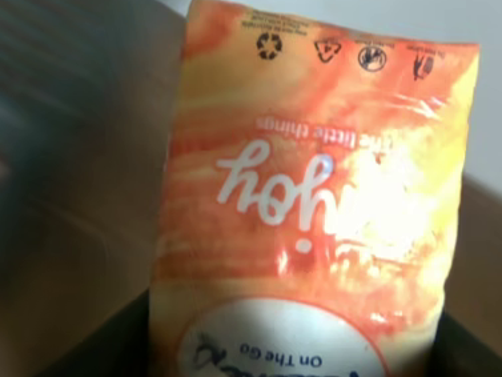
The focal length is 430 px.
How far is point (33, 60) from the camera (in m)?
0.47
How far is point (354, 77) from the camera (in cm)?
7.4
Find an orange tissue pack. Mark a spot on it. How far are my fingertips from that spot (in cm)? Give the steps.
Where the fingertips would meet: pixel (273, 309), depth ≈ 9.5 cm
Orange tissue pack: pixel (308, 213), depth ≈ 6.9 cm
Forward = object depth - fingertip depth = 6.9 - 9.5 = -2.6 cm
Right of the fingertips ≈ 0.6 cm
Down from the fingertips ≈ -2.5 cm
Total distance = √(forward² + right² + down²) = √((-2.6)² + 0.6² + (-2.5)²) = 3.7 cm
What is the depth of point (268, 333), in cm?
6.7
